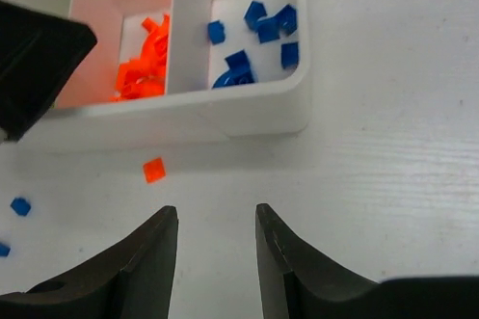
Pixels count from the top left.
Operator: Suppose a toss meant for the dark blue lego located at (256, 11) hit the tiny blue brick located at (20, 204) instead. Did it go wide to the right or left of the target, as seen by the camera?
Robot: left
Operator: To slide the tiny blue brick located at (20, 204) toward the centre of the photo, which side of it should I push, right or left?
Robot: left
Operator: Which of the tiny blue brick located at (20, 204) or the dark blue lego located at (256, 11) leaves more empty space between itself and the bottom of the image?
Robot: the dark blue lego
